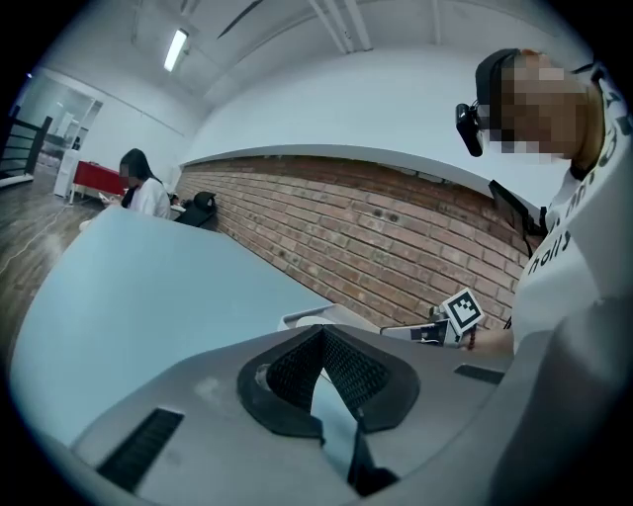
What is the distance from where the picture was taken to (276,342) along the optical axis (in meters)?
0.083

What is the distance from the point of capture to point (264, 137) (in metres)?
0.874

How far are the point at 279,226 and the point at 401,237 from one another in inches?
25.27

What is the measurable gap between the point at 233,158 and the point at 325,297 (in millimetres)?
1639

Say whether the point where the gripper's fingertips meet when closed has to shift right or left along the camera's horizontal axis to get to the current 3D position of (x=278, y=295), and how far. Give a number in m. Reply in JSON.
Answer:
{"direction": "left", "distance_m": 0.148}

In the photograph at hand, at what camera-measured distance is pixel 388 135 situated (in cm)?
50.5

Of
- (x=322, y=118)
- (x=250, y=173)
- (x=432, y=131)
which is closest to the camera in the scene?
(x=432, y=131)

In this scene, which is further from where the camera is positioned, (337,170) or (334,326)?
(337,170)

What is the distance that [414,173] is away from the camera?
0.569 metres

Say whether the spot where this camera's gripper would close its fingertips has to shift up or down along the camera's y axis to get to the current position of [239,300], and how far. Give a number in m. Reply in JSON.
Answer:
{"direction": "down", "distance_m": 0.073}

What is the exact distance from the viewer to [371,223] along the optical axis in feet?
2.085

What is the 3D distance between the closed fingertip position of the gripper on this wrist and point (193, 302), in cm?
31.4

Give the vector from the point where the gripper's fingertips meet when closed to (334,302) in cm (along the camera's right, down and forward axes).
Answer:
(6.0, 17.3, 53.9)

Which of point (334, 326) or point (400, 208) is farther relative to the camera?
point (400, 208)

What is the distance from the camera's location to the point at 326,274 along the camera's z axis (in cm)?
68.6

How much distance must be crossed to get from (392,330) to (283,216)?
0.781 metres

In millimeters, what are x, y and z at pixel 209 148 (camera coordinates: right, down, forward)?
(-1428, -1349, 1439)

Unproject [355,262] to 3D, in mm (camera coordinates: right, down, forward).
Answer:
(157, 43, 640)

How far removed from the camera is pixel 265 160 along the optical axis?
3.375ft

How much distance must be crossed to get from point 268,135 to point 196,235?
810mm

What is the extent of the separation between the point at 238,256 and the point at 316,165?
0.672 m

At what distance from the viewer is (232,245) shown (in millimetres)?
852

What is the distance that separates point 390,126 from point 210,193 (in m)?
1.447

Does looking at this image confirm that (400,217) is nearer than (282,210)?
Yes

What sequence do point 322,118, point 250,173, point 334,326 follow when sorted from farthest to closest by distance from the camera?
1. point 250,173
2. point 322,118
3. point 334,326

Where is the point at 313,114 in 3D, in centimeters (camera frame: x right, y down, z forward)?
(-4.0, -84.2, 71.3)

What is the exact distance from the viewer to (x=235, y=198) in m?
1.112
